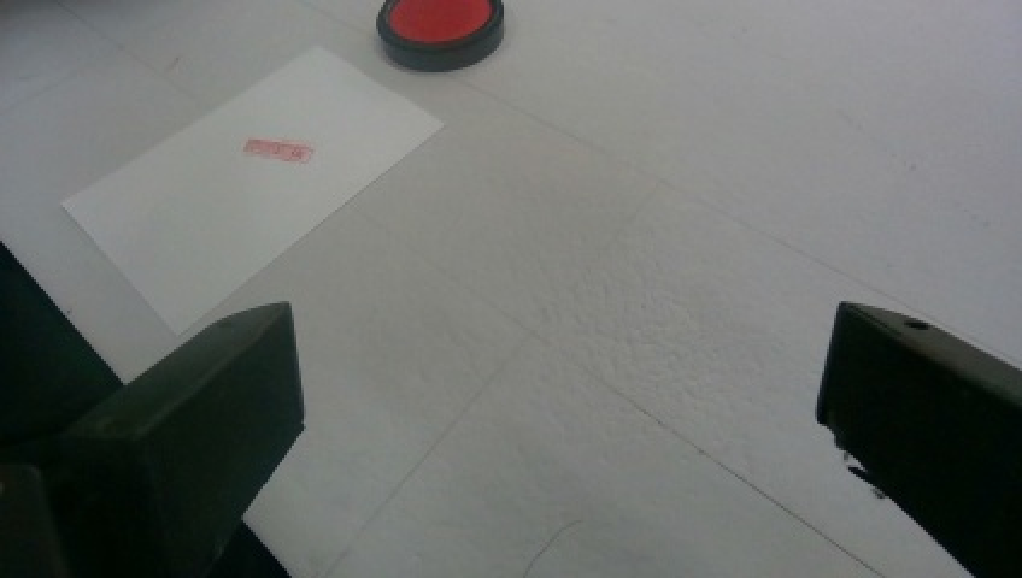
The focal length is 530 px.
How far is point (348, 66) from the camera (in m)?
0.281
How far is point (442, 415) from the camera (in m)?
0.179
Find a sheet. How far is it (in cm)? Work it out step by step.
Pixel: (259, 174)
Opposite edges: (121, 269), (365, 76)
Size in pixels = √((365 - 121)² + (269 - 76)²) = 311 px
Real size ≈ 14.6 cm
Distance = focal length · real size / size in pixels = 530 · 14.6 / 311 = 24.9 cm
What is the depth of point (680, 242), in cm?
21.1
